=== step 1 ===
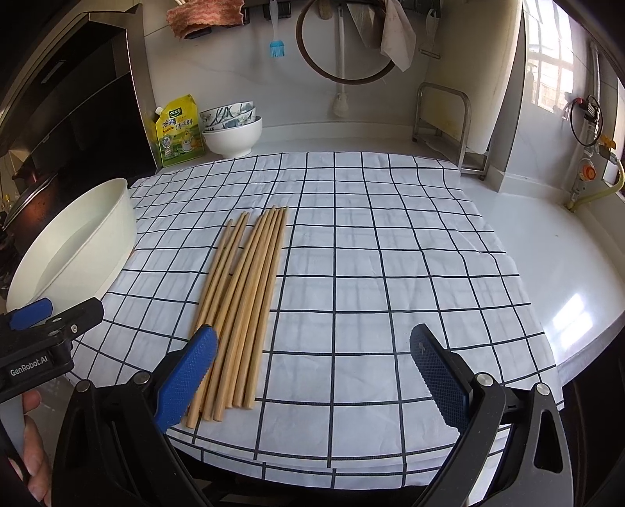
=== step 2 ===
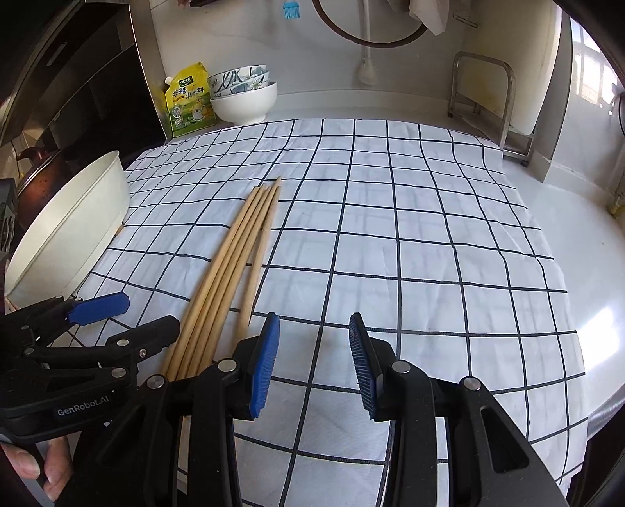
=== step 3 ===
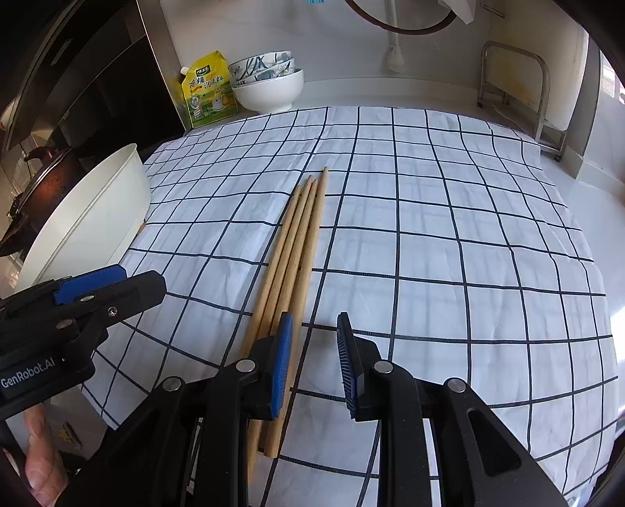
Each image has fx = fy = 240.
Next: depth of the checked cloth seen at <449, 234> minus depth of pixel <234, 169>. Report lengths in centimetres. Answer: -10.5 centimeters
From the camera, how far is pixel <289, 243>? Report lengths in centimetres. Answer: 17.0 centimeters
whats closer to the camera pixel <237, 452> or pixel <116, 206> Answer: pixel <237, 452>
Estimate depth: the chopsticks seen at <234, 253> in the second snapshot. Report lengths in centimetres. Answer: 17.9 centimeters
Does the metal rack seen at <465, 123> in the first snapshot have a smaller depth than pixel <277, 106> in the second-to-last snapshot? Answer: yep
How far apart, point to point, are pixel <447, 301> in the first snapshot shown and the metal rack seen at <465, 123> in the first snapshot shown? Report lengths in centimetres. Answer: 33.1 centimeters
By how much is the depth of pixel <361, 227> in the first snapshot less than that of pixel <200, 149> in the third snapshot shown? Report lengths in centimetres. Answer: 6.1 centimeters
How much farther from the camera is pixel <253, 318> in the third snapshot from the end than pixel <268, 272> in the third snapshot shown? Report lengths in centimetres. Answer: 3.3 centimeters
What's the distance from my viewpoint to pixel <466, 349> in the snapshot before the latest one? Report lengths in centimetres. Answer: 11.9 centimeters
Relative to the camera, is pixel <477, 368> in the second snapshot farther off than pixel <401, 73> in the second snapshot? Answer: nope
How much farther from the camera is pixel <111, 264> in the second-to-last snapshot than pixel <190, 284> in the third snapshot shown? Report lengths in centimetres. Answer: 3.0 centimeters
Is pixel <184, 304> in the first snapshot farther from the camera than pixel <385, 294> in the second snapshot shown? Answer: yep
